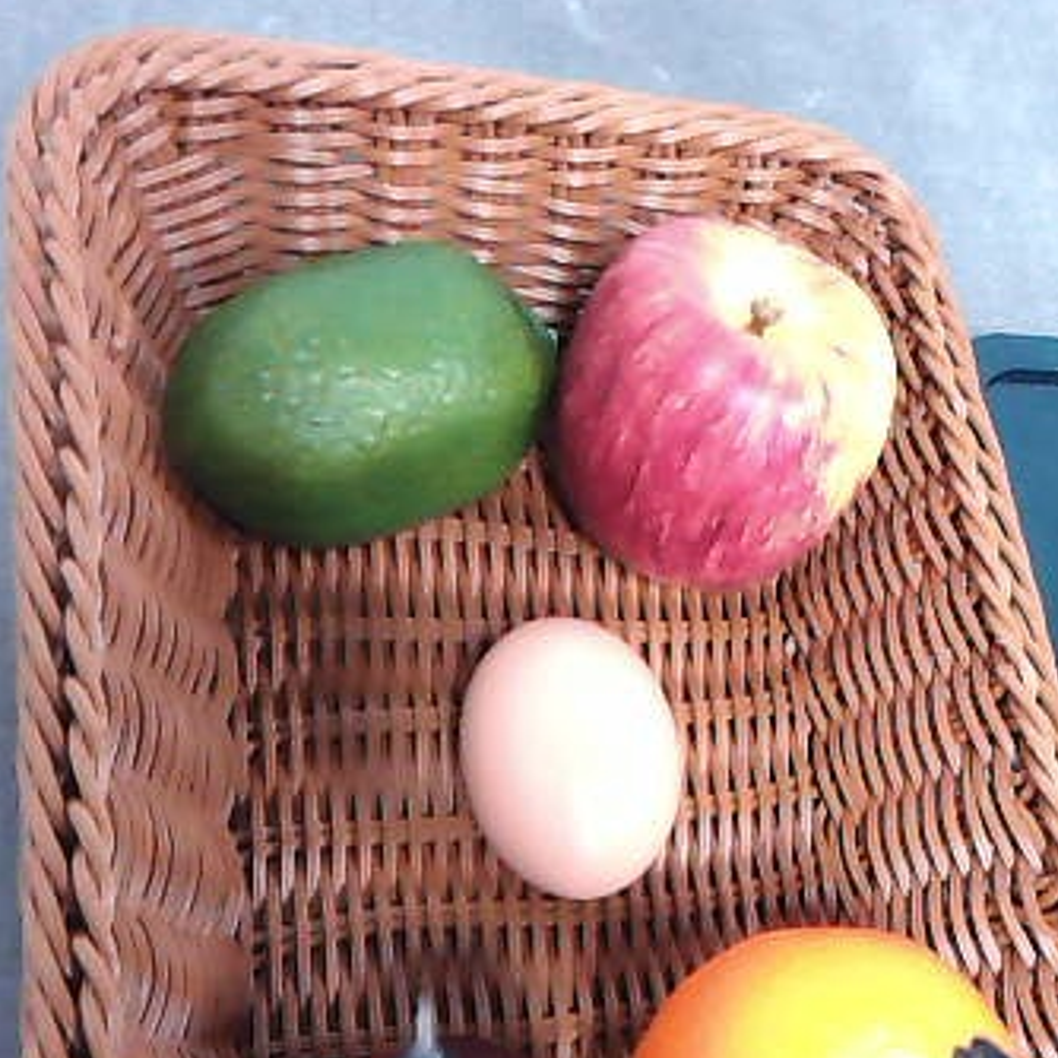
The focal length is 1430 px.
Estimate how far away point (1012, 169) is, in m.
0.459
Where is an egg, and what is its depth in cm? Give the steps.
Position in the image: (571, 755)
Opposite edges: (571, 619), (571, 898)
Apparent size = 898 - 619 = 279 px
Physical size: about 5.8 cm
Distance from the camera = focal length * physical size / apparent size = 1430 * 5.8 / 279 = 29.7 cm
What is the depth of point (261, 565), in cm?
31.0
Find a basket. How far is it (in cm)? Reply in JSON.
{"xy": [131, 780], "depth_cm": 23.9}
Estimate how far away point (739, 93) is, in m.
0.431
